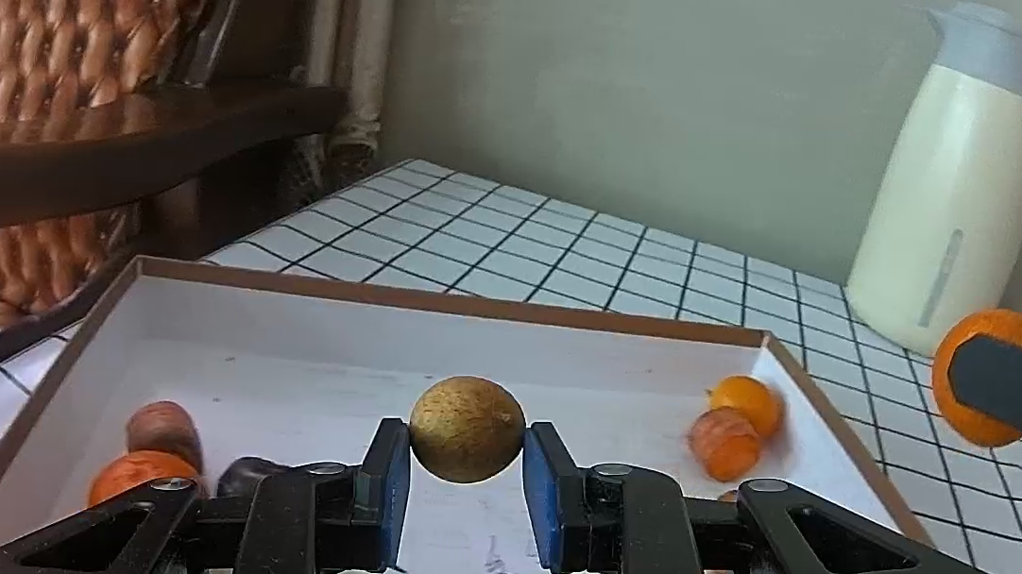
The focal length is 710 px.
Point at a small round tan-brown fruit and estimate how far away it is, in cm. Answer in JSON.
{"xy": [466, 419], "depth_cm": 14.1}
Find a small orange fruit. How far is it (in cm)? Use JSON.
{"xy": [743, 394], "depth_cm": 32.3}
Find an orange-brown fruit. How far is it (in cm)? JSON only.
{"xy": [996, 322], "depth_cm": 15.2}
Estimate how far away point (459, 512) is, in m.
0.264
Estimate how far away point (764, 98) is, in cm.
58.4
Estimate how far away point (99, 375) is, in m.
0.263
